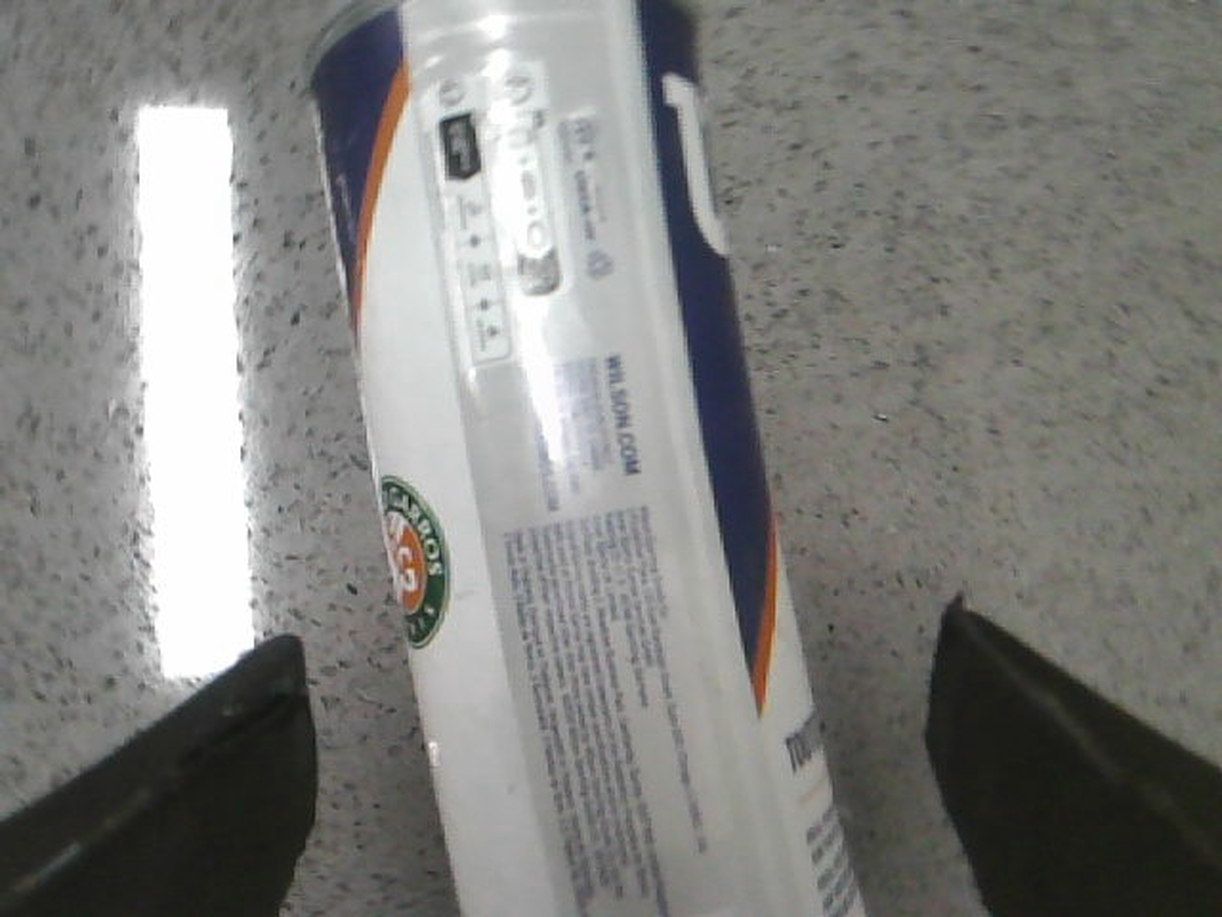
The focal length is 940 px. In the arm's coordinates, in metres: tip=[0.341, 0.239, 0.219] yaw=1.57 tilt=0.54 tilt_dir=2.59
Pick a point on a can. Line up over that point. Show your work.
Can: pixel (621, 721)
Where the gripper would land: (628, 694)
Error right in the picture ≈ -0.005 m
Error up in the picture ≈ 0.000 m
Picture right, in the arm's axes = (cos(yaw), sin(yaw)) = (cos(1.57), sin(1.57)) = (0.001, 1.000)
Picture up, in the arm's axes = (-sin(yaw), cos(yaw)) = (-1.000, 0.001)
Move = error right · picture right + error up · picture up = -0.005 · (0.001, 1.000) + 0.000 · (-1.000, 0.001) = (0.000, -0.005) m
Goal = tip + move = (0.341, 0.239) + (0.000, -0.005) = (0.341, 0.234) m
Length of the move = √(0.000² + (-0.005)²) = 0.005 m
Already lined up (within 0.02 m)? 0.005 < 0.02, so yes
